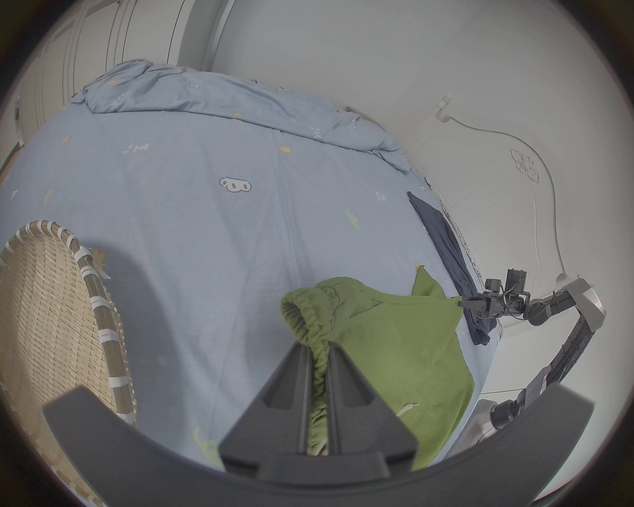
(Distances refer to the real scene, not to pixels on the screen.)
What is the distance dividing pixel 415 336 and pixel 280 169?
0.40 meters

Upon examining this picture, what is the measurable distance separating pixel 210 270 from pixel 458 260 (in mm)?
804

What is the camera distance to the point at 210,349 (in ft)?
0.46

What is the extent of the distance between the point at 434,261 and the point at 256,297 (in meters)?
0.52

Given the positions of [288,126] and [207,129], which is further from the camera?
[288,126]

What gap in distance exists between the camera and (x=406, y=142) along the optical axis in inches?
42.65

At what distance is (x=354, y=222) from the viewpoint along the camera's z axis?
354 mm

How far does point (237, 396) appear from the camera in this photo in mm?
130

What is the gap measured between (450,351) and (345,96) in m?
1.78

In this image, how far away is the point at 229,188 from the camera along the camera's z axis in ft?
0.81

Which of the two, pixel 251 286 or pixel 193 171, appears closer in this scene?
pixel 251 286

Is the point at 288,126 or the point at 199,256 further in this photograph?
the point at 288,126

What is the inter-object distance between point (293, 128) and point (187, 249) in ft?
1.51

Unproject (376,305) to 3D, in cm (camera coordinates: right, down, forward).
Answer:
(8.5, 7.6, 23.3)

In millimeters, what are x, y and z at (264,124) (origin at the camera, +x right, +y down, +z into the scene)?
(-147, -356, 396)

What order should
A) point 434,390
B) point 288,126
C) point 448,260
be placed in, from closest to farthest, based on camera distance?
point 434,390 → point 288,126 → point 448,260

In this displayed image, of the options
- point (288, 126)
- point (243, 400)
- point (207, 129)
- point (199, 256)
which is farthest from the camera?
point (288, 126)

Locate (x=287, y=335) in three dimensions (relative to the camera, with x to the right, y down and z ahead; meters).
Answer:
(-0.034, 0.096, 0.186)

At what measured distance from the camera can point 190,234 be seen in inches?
7.26

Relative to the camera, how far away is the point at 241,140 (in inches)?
12.64

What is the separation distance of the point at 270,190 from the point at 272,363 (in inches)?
10.29

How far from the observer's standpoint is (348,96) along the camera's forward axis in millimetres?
1143

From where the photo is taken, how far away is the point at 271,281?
210 mm
